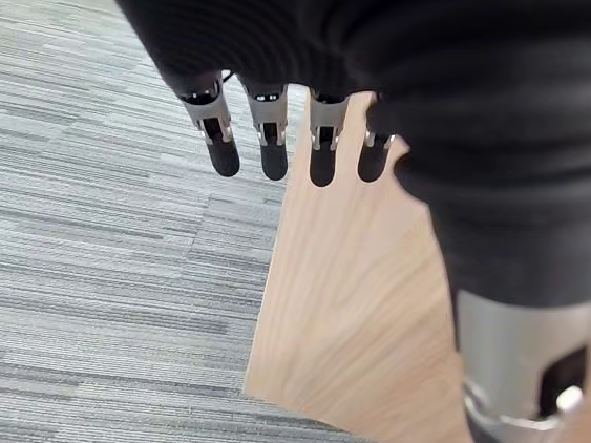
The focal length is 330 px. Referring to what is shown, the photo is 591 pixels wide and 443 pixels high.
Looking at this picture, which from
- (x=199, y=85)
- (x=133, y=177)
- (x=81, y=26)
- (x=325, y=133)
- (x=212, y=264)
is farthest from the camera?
(x=81, y=26)

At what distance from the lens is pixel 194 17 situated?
0.068 m

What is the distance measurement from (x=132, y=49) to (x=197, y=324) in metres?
1.048

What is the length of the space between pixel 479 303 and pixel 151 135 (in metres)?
0.895

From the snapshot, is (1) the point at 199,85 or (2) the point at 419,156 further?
(1) the point at 199,85

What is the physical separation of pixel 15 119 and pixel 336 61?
98.4cm

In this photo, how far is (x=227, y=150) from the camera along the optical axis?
15.9 centimetres

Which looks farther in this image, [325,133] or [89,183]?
[89,183]

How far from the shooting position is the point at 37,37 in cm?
106.8

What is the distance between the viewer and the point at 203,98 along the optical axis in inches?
4.55

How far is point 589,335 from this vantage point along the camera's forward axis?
6.9cm

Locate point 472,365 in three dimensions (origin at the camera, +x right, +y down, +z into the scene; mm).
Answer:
(44, 36, 81)

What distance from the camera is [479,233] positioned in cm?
6.2

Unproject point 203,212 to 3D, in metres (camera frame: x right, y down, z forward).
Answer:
(-0.194, -0.018, 0.685)

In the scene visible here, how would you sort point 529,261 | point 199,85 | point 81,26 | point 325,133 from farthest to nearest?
point 81,26 → point 325,133 → point 199,85 → point 529,261

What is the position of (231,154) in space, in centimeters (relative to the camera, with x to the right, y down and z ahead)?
(-3.2, -3.3, 16.4)

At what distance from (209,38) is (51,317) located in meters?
0.555

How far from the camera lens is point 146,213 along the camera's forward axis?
650 millimetres

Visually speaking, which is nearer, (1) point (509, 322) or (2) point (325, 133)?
(1) point (509, 322)

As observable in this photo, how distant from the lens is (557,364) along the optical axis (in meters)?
0.072

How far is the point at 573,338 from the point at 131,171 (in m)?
0.797

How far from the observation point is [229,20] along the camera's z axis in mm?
68

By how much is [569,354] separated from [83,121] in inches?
38.81
